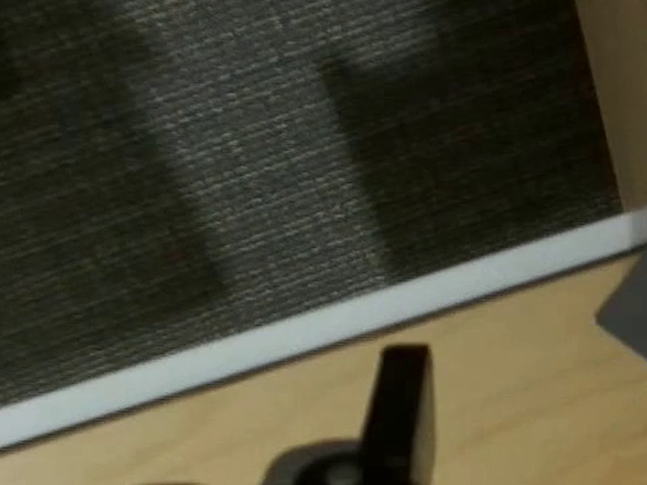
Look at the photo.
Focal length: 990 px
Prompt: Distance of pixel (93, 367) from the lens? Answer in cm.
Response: about 101.0 cm

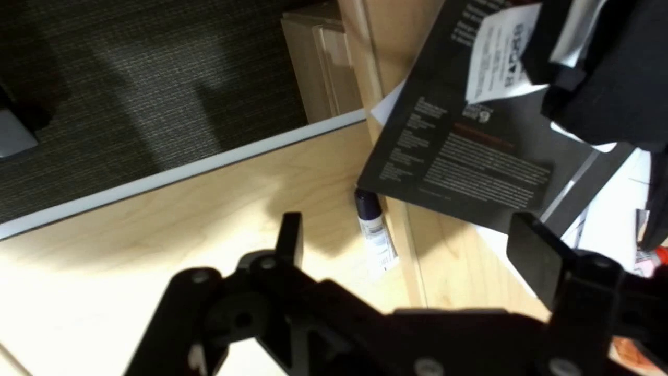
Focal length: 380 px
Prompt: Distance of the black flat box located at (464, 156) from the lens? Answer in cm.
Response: about 19.3 cm

